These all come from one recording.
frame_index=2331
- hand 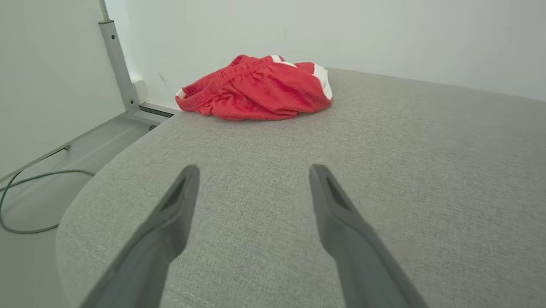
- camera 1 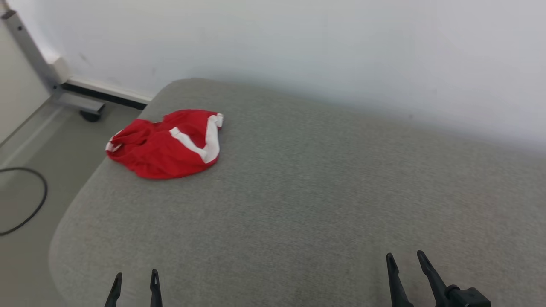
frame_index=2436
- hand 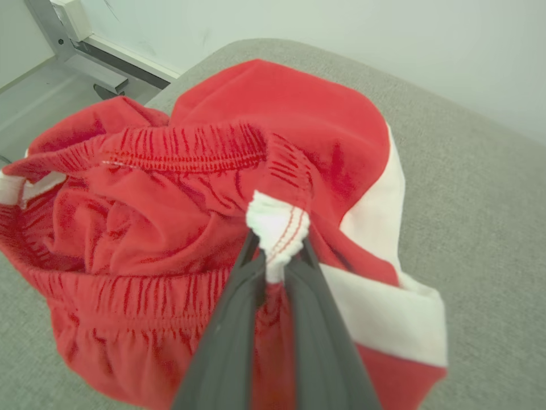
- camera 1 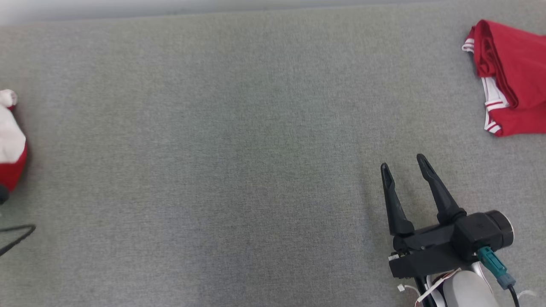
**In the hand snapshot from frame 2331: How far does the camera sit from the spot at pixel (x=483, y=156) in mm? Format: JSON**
{"result_mm": 291}

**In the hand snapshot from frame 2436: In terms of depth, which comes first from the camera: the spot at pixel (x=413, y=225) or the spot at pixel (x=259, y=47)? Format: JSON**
{"result": "spot at pixel (x=413, y=225)"}

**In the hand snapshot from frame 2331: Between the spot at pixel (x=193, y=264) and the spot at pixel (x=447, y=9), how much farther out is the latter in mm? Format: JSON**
{"result_mm": 378}

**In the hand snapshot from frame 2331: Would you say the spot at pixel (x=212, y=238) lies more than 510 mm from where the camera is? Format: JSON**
{"result": false}

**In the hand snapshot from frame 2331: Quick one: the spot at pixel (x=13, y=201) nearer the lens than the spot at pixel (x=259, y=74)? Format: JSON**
{"result": false}

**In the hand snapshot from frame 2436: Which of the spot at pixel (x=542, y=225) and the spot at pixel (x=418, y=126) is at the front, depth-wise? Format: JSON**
{"result": "spot at pixel (x=542, y=225)"}

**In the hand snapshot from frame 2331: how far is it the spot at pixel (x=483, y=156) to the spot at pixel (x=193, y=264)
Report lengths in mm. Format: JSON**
{"result_mm": 302}

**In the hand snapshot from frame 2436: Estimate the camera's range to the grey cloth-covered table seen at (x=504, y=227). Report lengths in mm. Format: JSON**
{"result_mm": 188}

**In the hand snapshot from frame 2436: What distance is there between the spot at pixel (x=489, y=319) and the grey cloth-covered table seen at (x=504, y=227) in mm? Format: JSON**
{"result_mm": 74}

